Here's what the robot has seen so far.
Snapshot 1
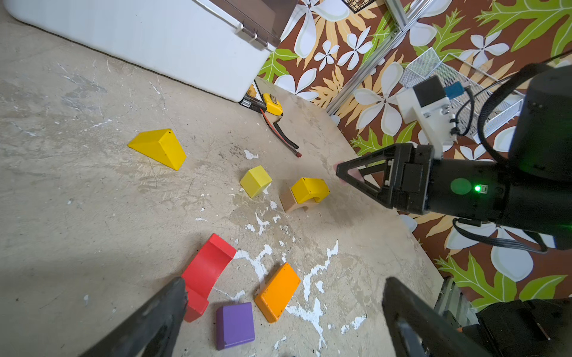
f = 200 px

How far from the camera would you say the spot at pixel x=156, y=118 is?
27.8 cm
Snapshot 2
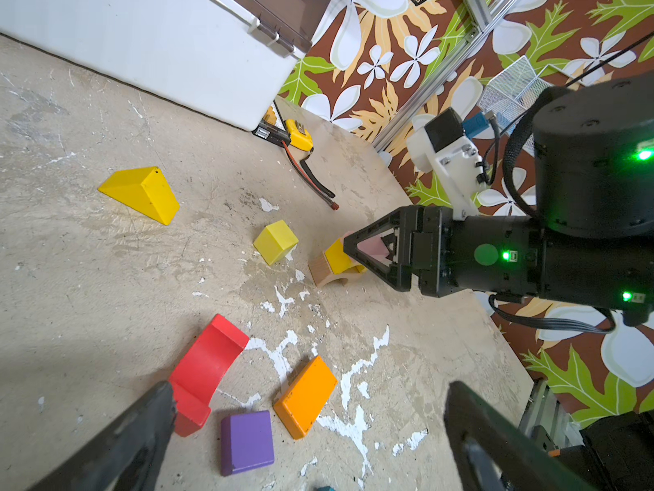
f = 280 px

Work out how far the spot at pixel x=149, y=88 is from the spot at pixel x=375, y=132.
72.0 cm
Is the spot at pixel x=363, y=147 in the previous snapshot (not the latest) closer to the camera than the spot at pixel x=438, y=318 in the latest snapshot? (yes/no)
No
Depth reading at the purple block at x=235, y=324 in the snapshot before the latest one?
18.0 cm
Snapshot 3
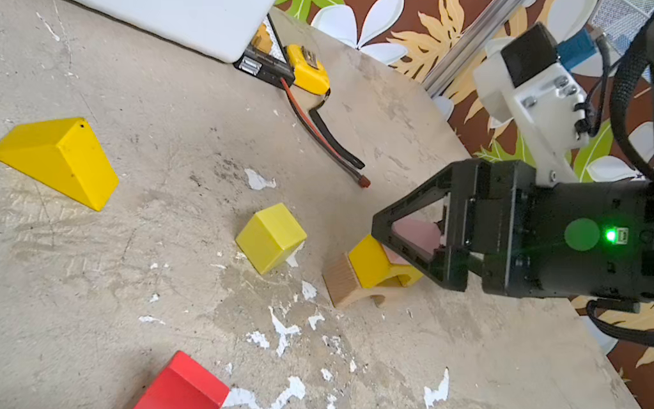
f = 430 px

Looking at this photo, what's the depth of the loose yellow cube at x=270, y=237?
27.9 cm
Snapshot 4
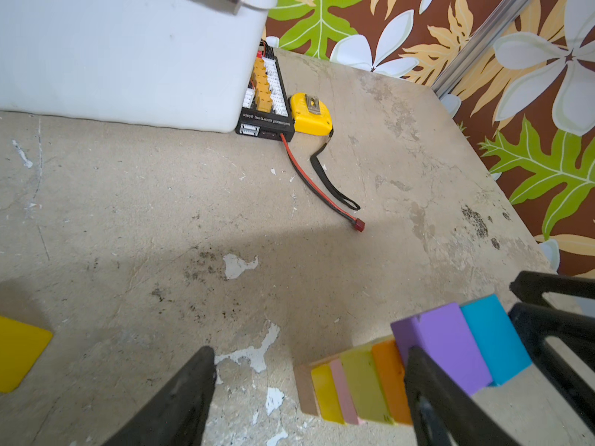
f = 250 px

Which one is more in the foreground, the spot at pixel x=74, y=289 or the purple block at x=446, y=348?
The purple block at x=446, y=348
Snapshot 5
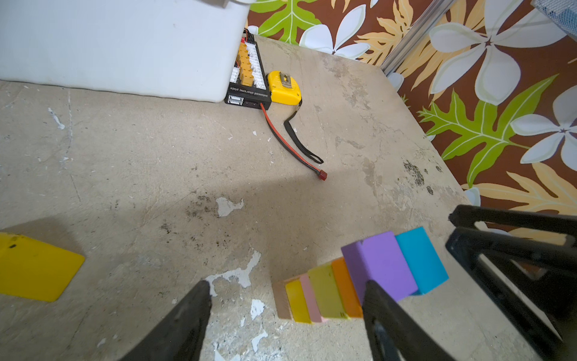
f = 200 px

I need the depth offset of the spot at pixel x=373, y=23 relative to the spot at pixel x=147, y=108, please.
29.0 cm
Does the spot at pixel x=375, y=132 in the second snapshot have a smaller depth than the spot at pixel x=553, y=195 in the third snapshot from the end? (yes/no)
No
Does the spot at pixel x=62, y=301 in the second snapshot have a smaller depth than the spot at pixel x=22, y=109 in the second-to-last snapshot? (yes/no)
Yes
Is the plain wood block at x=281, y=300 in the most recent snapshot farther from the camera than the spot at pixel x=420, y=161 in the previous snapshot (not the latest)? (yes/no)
No
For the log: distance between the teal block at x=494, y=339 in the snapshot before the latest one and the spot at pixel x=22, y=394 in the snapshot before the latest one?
24.0 cm
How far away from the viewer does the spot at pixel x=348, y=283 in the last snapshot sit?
11.2 cm
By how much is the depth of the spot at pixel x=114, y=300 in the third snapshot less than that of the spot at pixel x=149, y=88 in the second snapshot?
9.3 cm
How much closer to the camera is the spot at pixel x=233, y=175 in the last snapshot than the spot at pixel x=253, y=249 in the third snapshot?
4.6 cm
